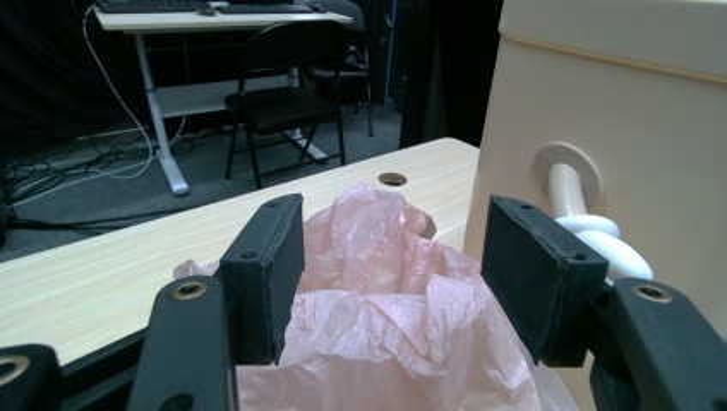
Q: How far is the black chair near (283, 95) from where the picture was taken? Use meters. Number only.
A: 1.742
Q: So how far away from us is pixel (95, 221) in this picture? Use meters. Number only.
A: 1.522
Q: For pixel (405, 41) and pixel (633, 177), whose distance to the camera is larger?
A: pixel (405, 41)
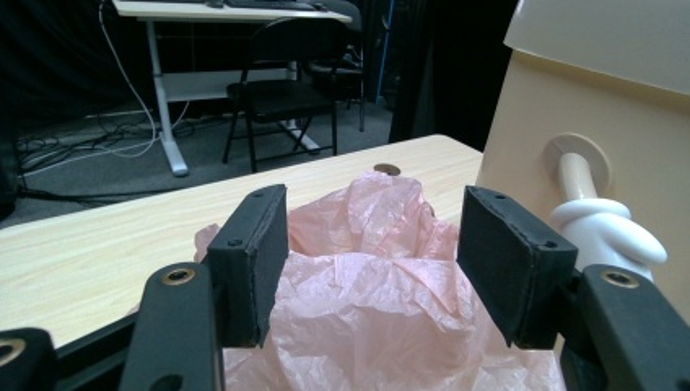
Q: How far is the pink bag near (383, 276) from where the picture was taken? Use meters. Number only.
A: 0.128
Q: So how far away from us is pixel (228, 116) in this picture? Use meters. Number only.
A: 2.390
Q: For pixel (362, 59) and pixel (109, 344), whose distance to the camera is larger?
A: pixel (362, 59)
